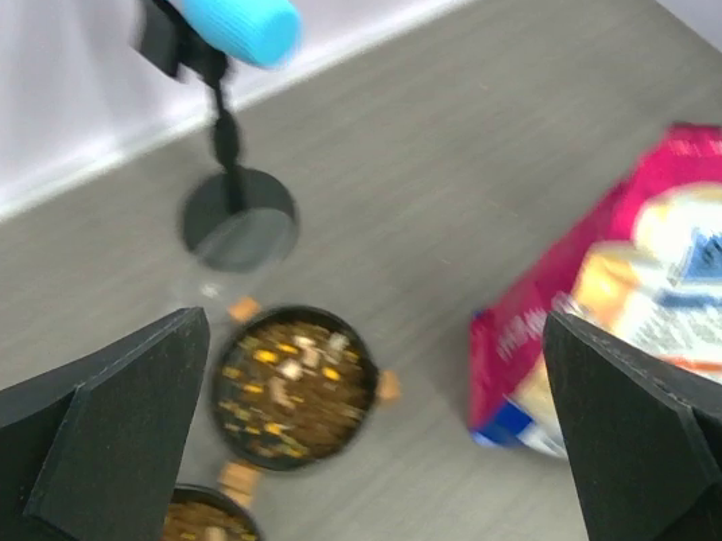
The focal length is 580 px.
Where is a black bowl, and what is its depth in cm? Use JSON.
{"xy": [294, 312], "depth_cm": 47.7}
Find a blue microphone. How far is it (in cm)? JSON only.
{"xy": [231, 4], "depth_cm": 29.2}
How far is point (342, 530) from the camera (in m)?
0.45
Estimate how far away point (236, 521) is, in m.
0.41
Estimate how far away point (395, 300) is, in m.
0.54
